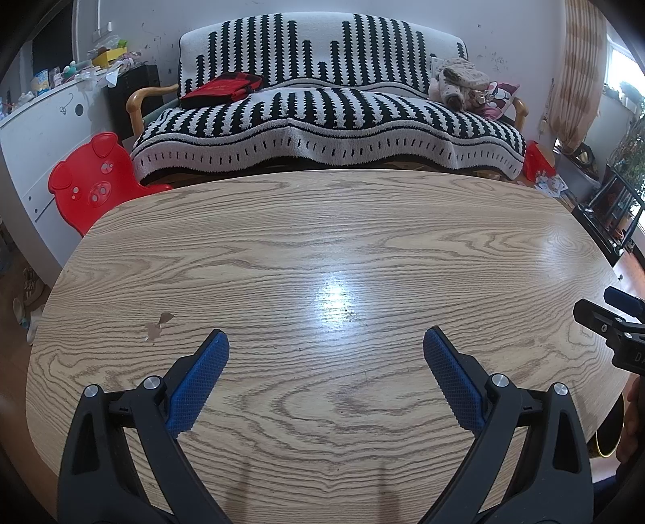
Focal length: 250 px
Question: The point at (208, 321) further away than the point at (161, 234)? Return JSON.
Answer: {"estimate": false}

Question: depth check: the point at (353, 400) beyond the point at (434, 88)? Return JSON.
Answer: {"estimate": false}

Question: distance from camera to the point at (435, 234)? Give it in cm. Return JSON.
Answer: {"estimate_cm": 31.6}

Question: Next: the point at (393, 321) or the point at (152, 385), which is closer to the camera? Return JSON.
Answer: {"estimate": "point at (152, 385)"}

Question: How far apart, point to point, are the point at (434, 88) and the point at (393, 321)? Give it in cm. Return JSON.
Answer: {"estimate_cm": 114.6}

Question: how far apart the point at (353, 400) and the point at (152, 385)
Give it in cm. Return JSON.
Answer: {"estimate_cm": 16.2}

